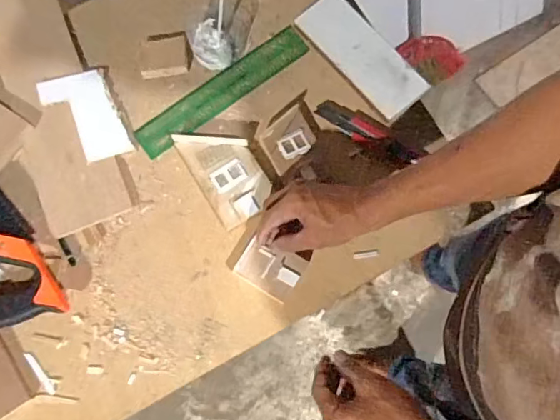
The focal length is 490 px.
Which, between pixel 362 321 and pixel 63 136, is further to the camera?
pixel 362 321

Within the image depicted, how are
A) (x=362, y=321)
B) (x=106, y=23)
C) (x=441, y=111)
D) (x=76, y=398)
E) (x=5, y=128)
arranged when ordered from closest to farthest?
(x=76, y=398), (x=5, y=128), (x=106, y=23), (x=362, y=321), (x=441, y=111)

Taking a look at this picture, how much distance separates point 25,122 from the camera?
0.622 metres

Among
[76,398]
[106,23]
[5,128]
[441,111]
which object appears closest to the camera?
[76,398]

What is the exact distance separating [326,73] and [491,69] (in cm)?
109.6

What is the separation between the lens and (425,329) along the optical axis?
4.406 feet

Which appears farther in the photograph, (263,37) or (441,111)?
(441,111)

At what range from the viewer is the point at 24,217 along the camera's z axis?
0.622m

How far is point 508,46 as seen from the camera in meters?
1.579

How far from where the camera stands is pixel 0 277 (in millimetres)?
589

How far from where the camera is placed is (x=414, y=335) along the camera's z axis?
1.347 m

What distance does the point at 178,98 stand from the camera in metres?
0.657

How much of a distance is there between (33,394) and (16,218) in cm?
21.1

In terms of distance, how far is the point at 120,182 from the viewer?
621 mm

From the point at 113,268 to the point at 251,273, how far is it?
0.173 meters

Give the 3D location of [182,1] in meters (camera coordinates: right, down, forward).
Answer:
(-0.141, -0.301, 0.701)

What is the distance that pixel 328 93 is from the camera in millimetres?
651

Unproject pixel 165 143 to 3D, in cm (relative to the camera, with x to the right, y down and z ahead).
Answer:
(-15.0, -8.7, 63.4)

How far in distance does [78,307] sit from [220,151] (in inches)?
10.09

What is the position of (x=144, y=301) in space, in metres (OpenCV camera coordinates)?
(-0.164, 0.110, 0.586)

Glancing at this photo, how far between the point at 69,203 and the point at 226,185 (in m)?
0.199

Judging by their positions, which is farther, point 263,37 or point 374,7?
point 374,7

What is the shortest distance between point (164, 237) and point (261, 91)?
0.234 meters
